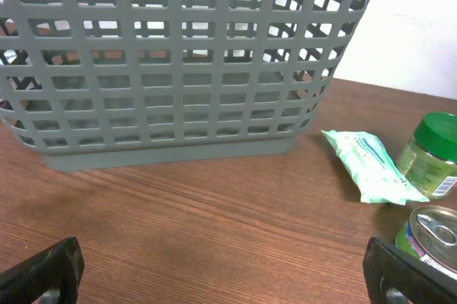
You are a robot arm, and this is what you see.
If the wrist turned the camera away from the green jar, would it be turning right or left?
left
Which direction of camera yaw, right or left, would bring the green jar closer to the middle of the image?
right
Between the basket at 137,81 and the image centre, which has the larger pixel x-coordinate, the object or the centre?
the centre
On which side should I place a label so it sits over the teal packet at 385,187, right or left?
right
